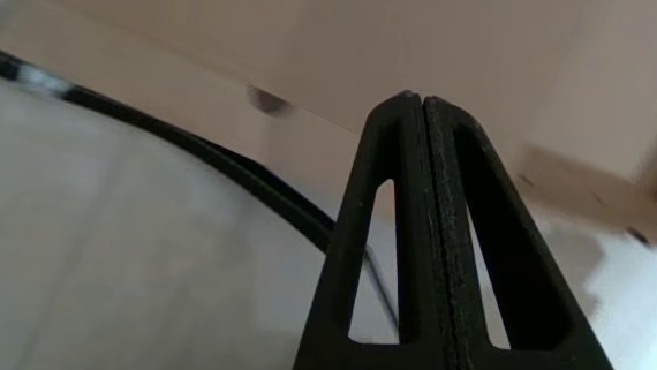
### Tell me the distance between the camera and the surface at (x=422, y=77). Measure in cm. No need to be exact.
roughly 45 cm

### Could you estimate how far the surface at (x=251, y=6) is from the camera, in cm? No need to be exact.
roughly 44 cm

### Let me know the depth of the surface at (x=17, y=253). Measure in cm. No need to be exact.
roughly 52 cm

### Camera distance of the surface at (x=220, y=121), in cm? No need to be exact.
roughly 46 cm

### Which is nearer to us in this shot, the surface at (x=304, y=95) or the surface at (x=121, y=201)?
the surface at (x=304, y=95)

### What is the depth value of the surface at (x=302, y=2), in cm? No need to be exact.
roughly 44 cm

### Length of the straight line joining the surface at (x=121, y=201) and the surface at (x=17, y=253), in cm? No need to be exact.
roughly 8 cm

